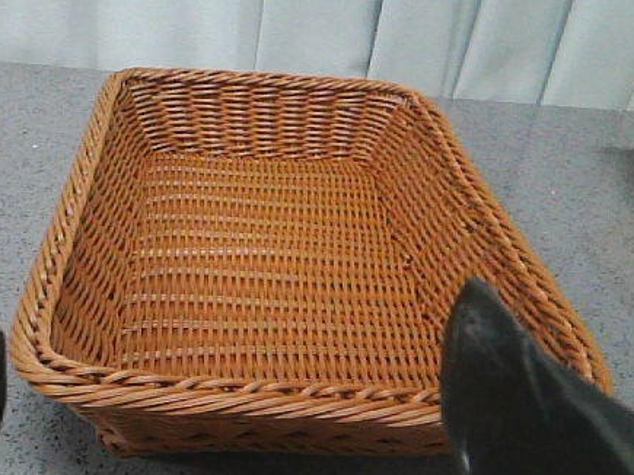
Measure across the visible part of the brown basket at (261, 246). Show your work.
True span ~ 24.2 cm
Opposite edges: (35, 262), (538, 259)
Span in pixels = sqrt((538 - 35)**2 + (262 - 259)**2) = 503 px
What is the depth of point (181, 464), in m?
0.310
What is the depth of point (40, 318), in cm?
28.4
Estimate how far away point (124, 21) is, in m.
0.691
